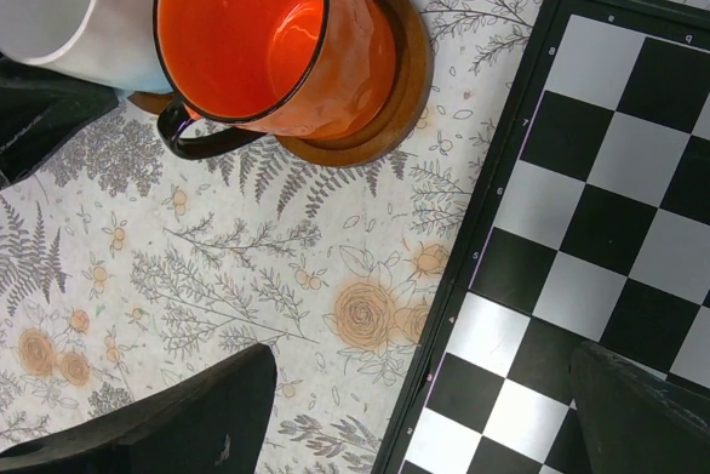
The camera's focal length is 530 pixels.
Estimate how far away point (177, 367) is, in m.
0.373
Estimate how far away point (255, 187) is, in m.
0.335
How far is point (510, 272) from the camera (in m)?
0.272
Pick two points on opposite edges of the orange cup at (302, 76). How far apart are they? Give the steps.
Actual size ≈ 10.7 cm
Edges: (167, 76), (393, 76)
Size in pixels = 393 - 167 = 226 px
